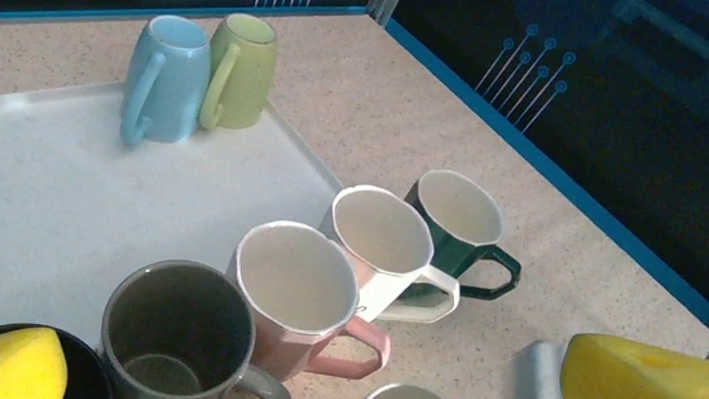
Would tapping the green mug at x=239, y=71 from the right move it closer to the middle of the image? no
With the picture turned half a revolution, where would the pale blue mug at x=164, y=79 lie relative to the gripper, right or left? right
If you were moving the pale blue mug at x=164, y=79 instead, would you move it right or left, as the camera sees it, to put it dead centre? right
